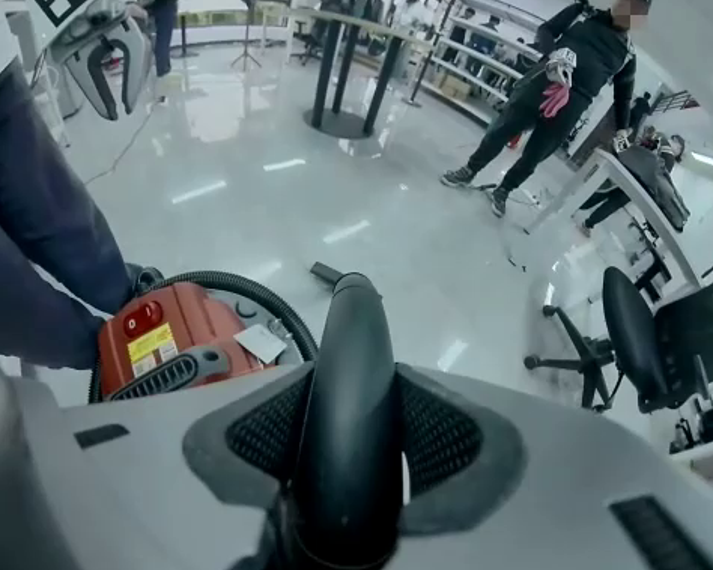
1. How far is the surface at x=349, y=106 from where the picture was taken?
around 5.8 ft
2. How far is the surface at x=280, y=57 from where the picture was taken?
around 8.1 ft
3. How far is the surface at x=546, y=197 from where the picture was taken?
around 6.5 ft
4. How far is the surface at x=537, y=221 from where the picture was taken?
around 4.4 ft
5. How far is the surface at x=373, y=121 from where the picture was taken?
around 4.8 ft
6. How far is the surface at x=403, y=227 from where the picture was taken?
around 3.5 ft
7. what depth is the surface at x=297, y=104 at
around 5.1 ft
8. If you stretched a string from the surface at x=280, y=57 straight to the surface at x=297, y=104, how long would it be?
around 7.7 ft
